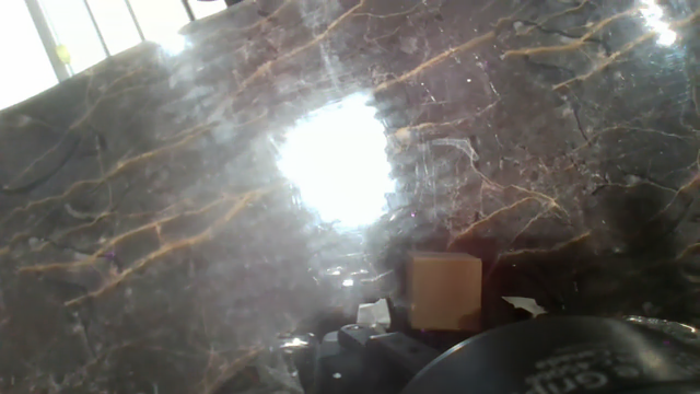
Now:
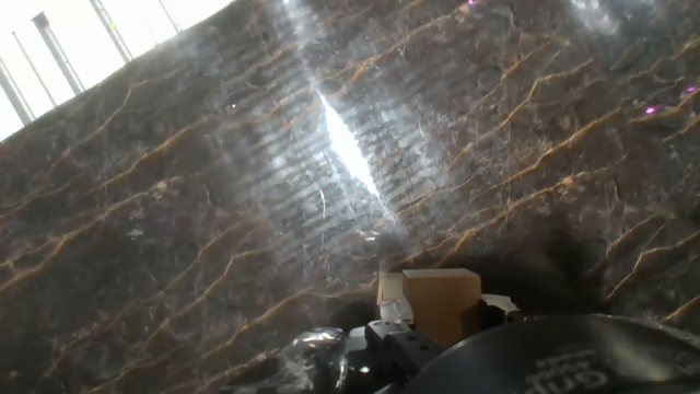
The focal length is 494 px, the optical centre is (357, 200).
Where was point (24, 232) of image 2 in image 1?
out of view
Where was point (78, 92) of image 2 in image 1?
out of view
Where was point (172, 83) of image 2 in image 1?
out of view
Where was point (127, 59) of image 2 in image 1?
out of view
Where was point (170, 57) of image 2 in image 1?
out of view
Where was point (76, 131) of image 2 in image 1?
out of view
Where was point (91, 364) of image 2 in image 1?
out of view
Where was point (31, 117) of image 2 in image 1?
out of view
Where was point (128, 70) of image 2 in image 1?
out of view
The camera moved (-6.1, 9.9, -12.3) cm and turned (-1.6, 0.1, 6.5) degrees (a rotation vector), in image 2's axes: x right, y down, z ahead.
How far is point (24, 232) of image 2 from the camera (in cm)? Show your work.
In image 1: out of view, so can't triangulate
Estimated depth ≈ 36.9 cm
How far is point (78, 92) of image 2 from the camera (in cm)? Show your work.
In image 1: out of view, so can't triangulate
Estimated depth ≈ 37.0 cm
